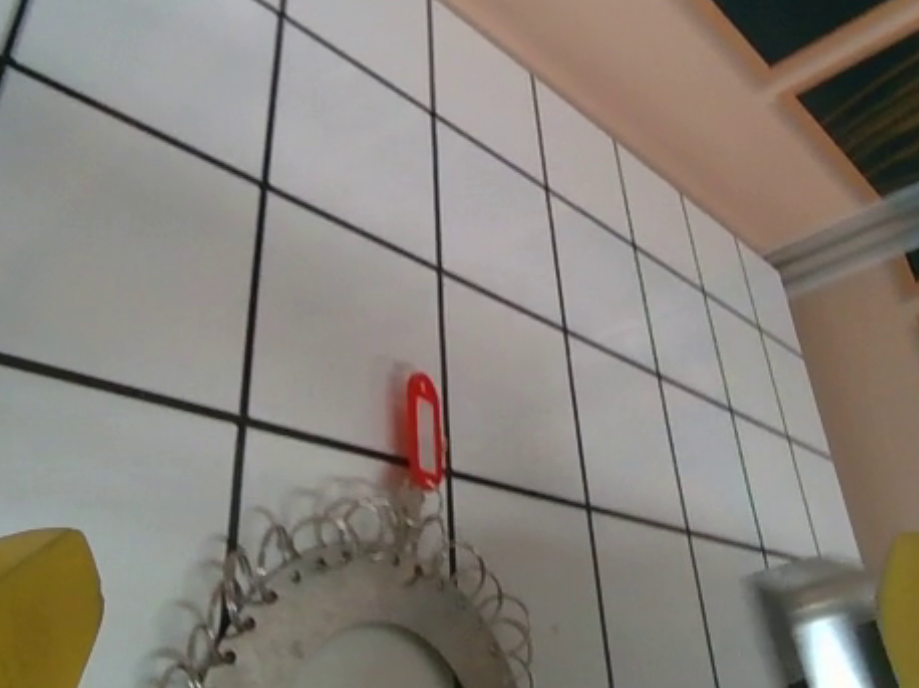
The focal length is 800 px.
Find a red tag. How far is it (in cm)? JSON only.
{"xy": [422, 394], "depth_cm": 34.0}
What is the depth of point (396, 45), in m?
0.436
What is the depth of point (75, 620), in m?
0.091
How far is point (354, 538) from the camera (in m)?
0.284
